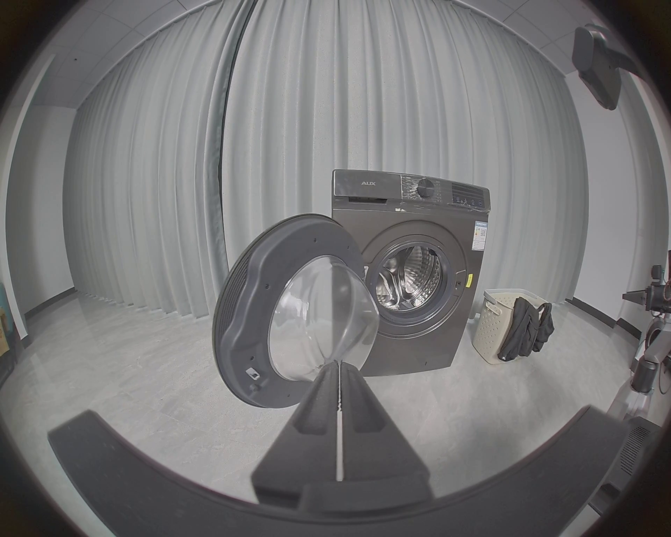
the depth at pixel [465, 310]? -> 0.656 metres
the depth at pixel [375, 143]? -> 0.875 metres
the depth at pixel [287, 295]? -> 0.304 metres
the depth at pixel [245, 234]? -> 1.021 metres
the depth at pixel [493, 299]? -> 0.742 metres
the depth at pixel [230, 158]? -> 0.843 metres
